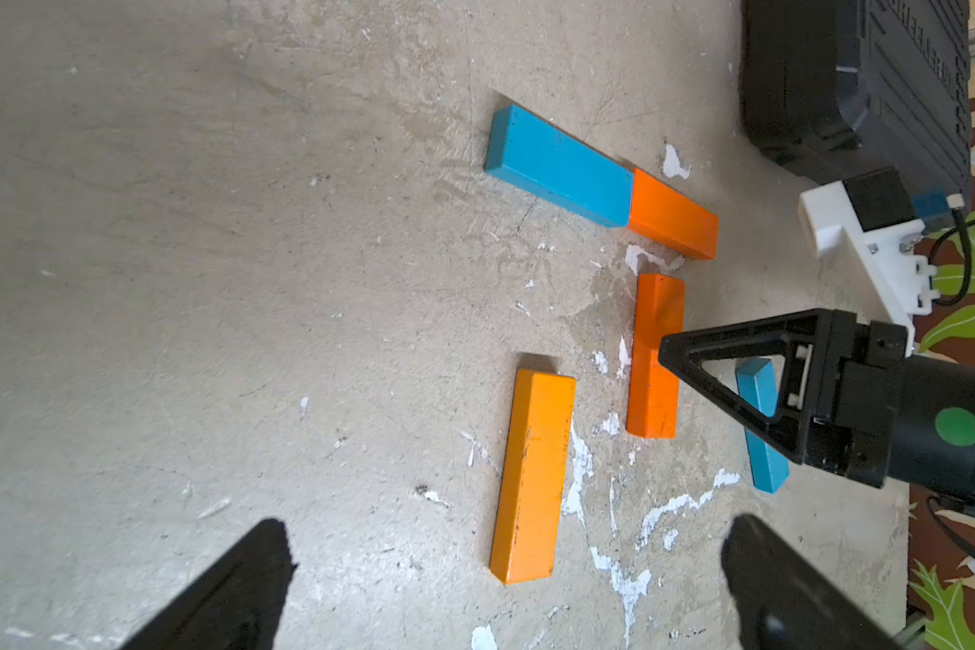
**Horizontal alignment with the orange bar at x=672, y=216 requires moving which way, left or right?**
It's right for the orange bar at x=672, y=216.

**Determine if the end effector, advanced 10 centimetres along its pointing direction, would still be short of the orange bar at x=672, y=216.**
yep

